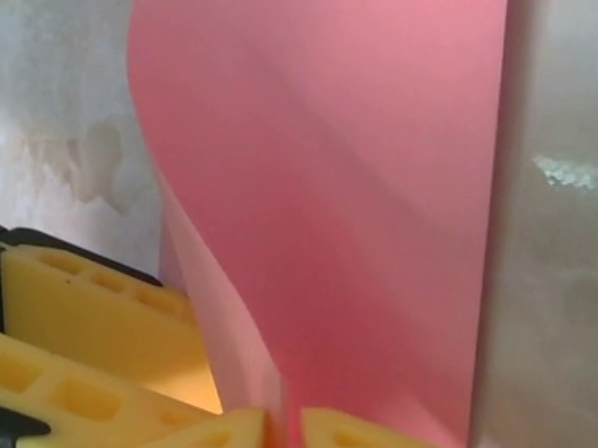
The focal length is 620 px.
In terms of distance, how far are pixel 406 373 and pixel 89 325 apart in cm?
7.0

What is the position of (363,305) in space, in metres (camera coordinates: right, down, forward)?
(0.012, 0.015, 0.114)

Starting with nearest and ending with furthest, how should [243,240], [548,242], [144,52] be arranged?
[548,242]
[243,240]
[144,52]

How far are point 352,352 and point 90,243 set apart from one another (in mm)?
112

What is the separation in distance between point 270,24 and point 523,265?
0.07m

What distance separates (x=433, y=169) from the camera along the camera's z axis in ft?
0.34

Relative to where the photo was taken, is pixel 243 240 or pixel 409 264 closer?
pixel 409 264

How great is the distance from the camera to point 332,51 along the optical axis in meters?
0.12

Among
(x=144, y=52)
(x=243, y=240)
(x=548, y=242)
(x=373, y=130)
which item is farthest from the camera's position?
(x=144, y=52)

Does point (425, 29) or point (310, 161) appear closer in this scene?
point (425, 29)

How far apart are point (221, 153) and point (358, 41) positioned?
0.151 feet

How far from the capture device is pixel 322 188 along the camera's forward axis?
0.12 meters

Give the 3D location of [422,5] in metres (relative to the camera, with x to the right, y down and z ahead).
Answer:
(0.020, -0.036, 0.102)

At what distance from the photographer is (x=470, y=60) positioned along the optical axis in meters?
0.10

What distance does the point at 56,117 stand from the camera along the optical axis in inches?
8.36

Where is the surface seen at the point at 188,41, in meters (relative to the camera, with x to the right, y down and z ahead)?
(-0.027, -0.045, 0.151)

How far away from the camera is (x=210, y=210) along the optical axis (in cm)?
14.8

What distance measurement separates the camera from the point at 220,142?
0.14 m

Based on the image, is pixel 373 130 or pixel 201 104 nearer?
pixel 373 130

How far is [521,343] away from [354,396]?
0.04 metres

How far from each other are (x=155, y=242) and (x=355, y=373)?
2.95 inches

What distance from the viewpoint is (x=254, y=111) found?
13.4 cm

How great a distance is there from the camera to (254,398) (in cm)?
12.9
